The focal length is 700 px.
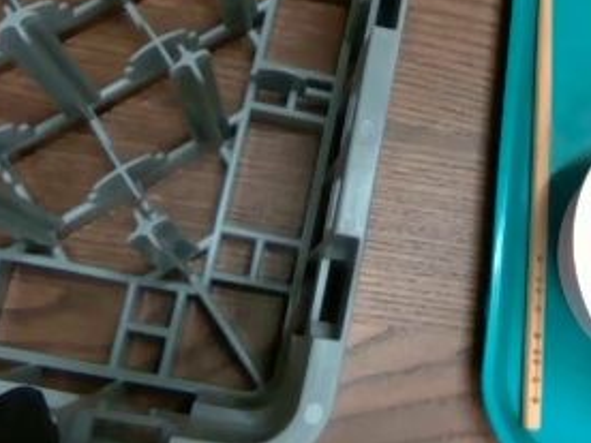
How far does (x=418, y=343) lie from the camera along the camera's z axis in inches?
11.55

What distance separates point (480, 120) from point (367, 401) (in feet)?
0.438

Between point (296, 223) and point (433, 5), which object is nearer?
point (296, 223)

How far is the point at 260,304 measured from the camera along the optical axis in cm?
28.7

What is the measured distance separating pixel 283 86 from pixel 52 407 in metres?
0.152

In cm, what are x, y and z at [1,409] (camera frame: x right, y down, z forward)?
(-3.5, 2.3, 9.1)

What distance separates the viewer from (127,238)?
0.291m

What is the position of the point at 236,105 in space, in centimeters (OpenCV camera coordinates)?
(-2.4, -5.0, 30.3)

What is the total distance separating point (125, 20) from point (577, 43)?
0.208 m

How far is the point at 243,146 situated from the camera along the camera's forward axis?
0.298 meters

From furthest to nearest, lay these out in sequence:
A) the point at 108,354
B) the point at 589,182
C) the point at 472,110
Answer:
the point at 472,110 > the point at 108,354 > the point at 589,182

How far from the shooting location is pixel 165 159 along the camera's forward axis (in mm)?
283

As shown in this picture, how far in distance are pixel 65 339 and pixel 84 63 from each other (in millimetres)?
115

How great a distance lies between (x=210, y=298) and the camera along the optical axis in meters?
0.276

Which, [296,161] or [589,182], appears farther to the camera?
[296,161]

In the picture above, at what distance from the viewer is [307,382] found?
0.191 metres

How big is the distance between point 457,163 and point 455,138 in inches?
0.47

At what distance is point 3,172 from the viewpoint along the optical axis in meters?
0.279

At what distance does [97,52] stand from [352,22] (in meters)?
0.110

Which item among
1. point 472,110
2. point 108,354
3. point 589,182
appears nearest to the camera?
point 589,182

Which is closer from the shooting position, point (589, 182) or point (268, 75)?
point (589, 182)

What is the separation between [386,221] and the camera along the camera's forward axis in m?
0.302

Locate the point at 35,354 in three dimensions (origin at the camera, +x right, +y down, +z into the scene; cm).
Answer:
(-9.3, 4.8, 27.1)
